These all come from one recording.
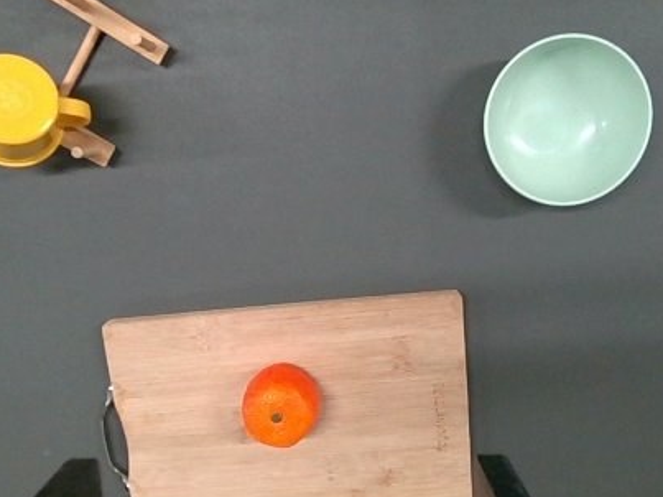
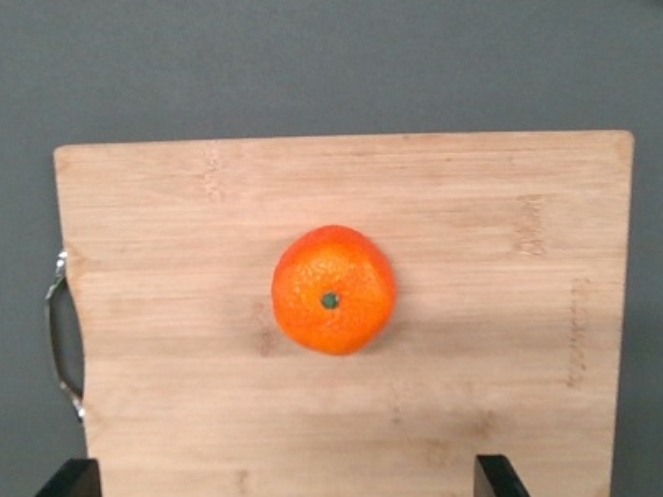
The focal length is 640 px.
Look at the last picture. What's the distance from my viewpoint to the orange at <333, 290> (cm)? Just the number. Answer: 32.3
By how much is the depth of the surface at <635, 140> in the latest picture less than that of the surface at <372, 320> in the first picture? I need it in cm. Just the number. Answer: 20.8
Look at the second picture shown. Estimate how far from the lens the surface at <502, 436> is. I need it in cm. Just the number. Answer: 39.2
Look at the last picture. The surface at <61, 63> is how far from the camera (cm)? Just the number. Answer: 36.9
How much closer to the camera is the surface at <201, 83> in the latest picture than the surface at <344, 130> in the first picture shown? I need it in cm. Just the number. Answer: 19.3
